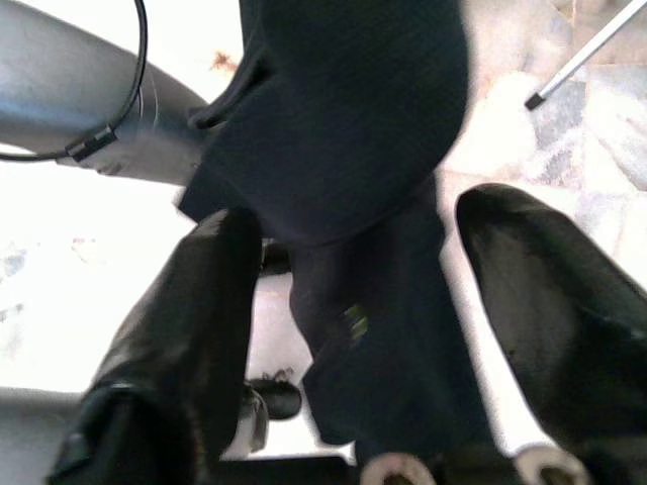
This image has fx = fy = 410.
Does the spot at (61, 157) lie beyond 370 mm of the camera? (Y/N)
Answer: N.
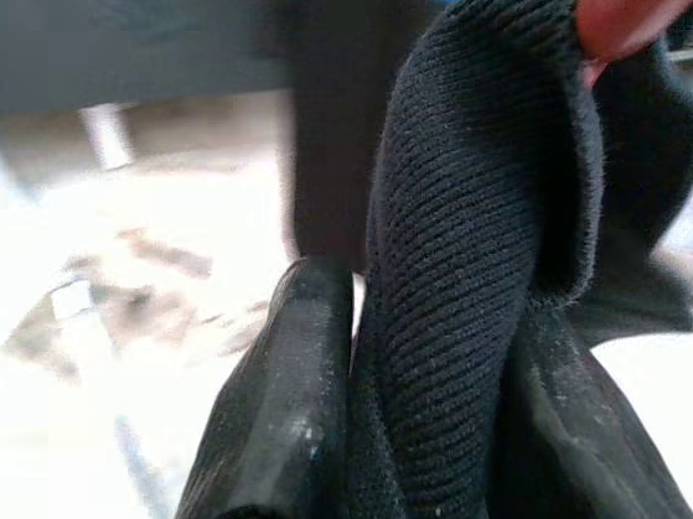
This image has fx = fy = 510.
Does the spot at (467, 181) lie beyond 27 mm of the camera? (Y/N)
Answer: Y.
